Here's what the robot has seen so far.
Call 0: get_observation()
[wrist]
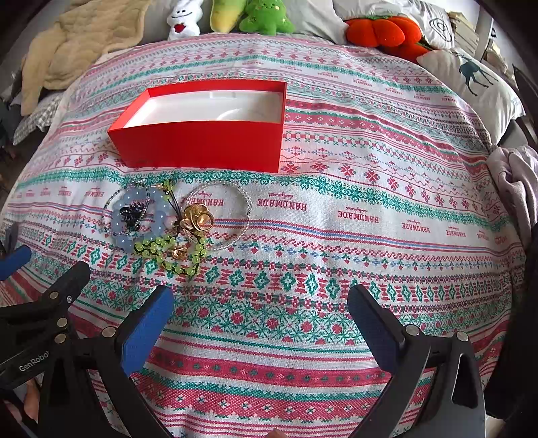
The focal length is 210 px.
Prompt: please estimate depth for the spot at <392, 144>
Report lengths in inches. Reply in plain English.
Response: Relative to the camera, the spot at <392, 144> sits at a depth of 8.8 in.

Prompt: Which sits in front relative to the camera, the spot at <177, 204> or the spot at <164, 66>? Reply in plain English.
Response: Looking at the spot at <177, 204> and the spot at <164, 66>, the camera sits closer to the spot at <177, 204>.

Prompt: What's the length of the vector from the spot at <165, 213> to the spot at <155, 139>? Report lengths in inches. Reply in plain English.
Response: distance from the spot at <165, 213> to the spot at <155, 139> is roughly 2.8 in

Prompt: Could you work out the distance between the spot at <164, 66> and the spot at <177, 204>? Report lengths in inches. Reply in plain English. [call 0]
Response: The direct distance between the spot at <164, 66> and the spot at <177, 204> works out to 15.3 in.

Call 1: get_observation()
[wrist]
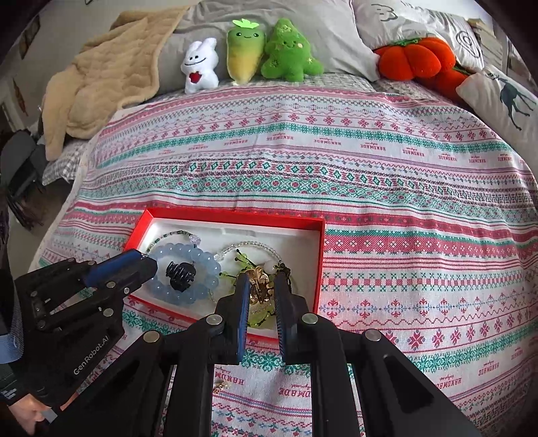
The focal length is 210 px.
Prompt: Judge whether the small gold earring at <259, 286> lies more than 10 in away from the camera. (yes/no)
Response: no

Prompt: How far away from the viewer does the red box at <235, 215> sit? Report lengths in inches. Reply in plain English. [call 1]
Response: The camera sees the red box at <235, 215> at a depth of 6.8 in.

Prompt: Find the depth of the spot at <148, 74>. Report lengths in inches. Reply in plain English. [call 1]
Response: Along the camera's viewing axis, the spot at <148, 74> is 19.7 in out.

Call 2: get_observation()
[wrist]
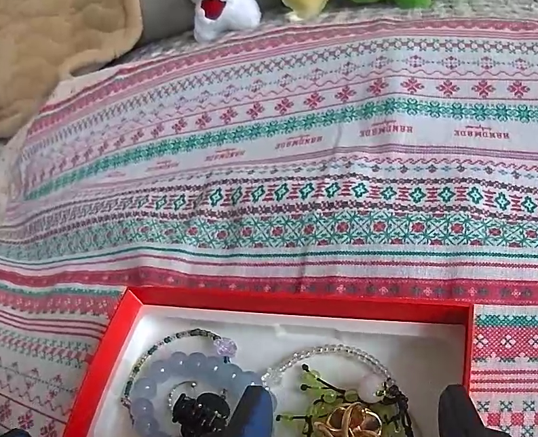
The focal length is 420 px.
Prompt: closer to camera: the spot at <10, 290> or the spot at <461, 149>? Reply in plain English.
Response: Of the spot at <10, 290> and the spot at <461, 149>, the shallower in depth is the spot at <461, 149>.

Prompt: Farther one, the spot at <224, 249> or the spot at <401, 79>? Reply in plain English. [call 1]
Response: Out of the spot at <224, 249> and the spot at <401, 79>, the one further from the camera is the spot at <401, 79>.

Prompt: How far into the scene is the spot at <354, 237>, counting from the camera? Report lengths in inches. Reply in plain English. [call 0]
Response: The camera's distance to the spot at <354, 237> comes out to 6.6 in.

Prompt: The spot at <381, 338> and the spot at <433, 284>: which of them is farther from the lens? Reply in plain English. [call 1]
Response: Of the spot at <381, 338> and the spot at <433, 284>, the more remote from the camera is the spot at <433, 284>.

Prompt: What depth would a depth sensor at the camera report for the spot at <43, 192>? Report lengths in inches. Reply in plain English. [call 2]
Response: The estimated depth of the spot at <43, 192> from the camera is 19.7 in.

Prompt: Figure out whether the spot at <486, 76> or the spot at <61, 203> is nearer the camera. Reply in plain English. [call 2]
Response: In the depth comparison of the spot at <61, 203> and the spot at <486, 76>, the closer one is the spot at <486, 76>.

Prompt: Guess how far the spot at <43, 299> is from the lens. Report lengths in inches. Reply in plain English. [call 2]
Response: Seen from the camera, the spot at <43, 299> lies at a depth of 12.9 in.

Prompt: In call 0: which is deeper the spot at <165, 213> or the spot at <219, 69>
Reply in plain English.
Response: Looking at the spot at <165, 213> and the spot at <219, 69>, the one further back is the spot at <219, 69>.

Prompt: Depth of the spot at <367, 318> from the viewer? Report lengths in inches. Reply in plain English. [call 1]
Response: The distance between the lens and the spot at <367, 318> is 6.0 in.

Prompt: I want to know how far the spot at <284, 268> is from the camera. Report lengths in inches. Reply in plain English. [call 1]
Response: The spot at <284, 268> sits 5.9 in from the camera.

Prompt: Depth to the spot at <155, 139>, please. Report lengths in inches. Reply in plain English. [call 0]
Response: The distance between the lens and the spot at <155, 139> is 6.5 in.

